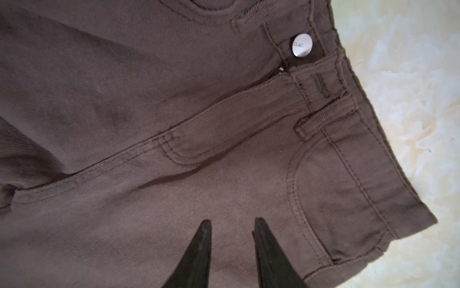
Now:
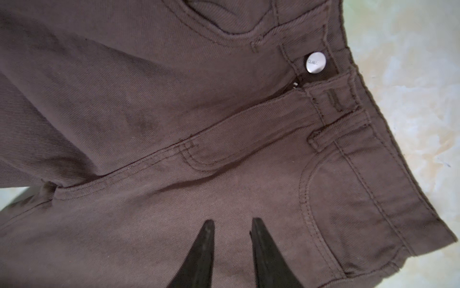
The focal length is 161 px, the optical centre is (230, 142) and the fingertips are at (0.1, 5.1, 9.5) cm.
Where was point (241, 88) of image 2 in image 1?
[224, 74]
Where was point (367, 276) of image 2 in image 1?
[354, 262]
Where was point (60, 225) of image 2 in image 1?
[28, 229]
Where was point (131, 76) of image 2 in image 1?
[98, 61]
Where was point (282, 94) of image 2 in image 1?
[267, 80]
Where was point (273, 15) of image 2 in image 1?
out of view
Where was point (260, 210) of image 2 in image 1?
[247, 203]
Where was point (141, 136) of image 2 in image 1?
[113, 129]
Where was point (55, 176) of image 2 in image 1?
[12, 176]
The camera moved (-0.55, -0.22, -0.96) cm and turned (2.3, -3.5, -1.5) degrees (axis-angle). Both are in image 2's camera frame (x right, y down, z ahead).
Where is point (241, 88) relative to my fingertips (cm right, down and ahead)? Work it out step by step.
In image 1: (224, 74)
Lens distortion: small
With the camera's turn undone = (224, 74) rotated by (-2.3, 3.5, 1.5) degrees = (236, 81)
Parallax in y = 81 - 88 = -7 px, too small to triangulate
Depth by eye ≈ 14.5 cm
Right of the camera ≈ 1.0 cm
Down from the camera ≈ -4.5 cm
Offset = (right, down, depth) - fingertips = (1.0, -4.5, 14.5) - (0.1, 5.1, 9.5) = (0.9, -9.6, 5.0) cm
Between the fingers? no
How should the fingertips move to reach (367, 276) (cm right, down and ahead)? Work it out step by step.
In image 1: (354, 262)
Lens distortion: small
With the camera's turn undone = (354, 262) rotated by (-2.3, 3.5, 1.5) degrees = (371, 283)
Parallax in y = 283 - 276 = 7 px, too small to triangulate
Depth by eye ≈ 15.1 cm
Right of the camera ≈ 12.9 cm
Down from the camera ≈ 11.8 cm
Offset = (right, down, depth) - fingertips = (12.9, 11.8, 15.1) - (0.1, 5.1, 9.5) = (12.8, 6.7, 5.6) cm
Between the fingers? no
